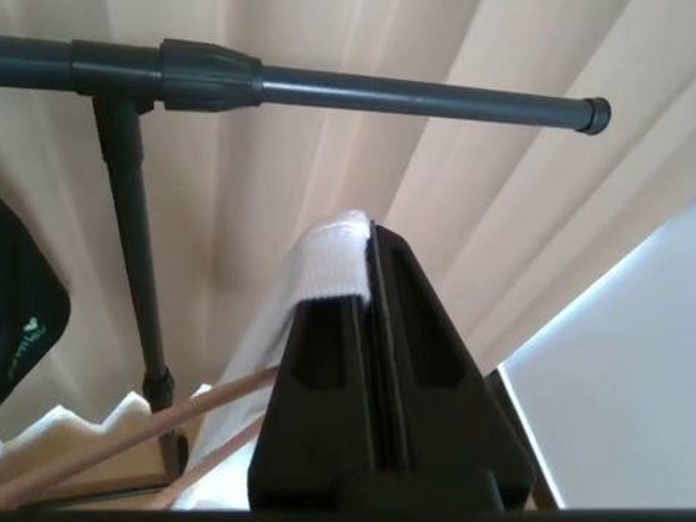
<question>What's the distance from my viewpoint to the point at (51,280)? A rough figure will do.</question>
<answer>Roughly 66 cm from the viewpoint.</answer>
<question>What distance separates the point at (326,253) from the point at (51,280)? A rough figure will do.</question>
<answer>The distance is about 69 cm.</answer>
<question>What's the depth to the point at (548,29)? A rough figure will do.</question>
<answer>Roughly 57 cm.</answer>
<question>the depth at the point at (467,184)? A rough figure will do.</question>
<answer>It's roughly 78 cm from the lens.</answer>
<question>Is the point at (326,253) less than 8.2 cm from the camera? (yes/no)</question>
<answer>No.</answer>
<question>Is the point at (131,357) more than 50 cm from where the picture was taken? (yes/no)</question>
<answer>Yes.</answer>
